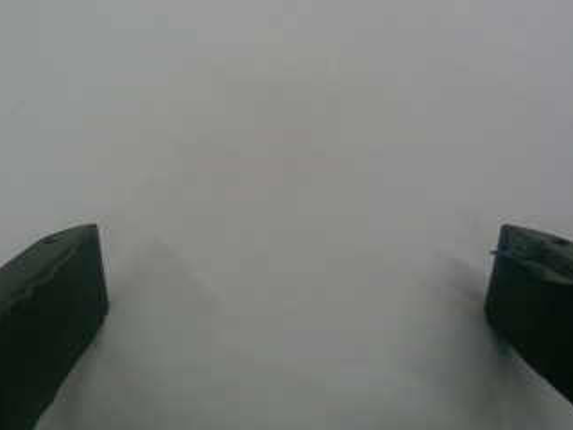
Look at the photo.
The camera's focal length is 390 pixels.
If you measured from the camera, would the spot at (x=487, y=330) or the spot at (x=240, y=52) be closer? I'd say the spot at (x=487, y=330).
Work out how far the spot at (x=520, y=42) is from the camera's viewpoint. 148 mm, roughly.
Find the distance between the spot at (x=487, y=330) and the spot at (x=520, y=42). About 109 mm, straight-line.
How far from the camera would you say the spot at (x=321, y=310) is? Estimated at 111 mm.
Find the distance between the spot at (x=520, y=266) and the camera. It's roughly 81 mm from the lens.
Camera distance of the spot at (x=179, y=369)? Depth: 104 mm.
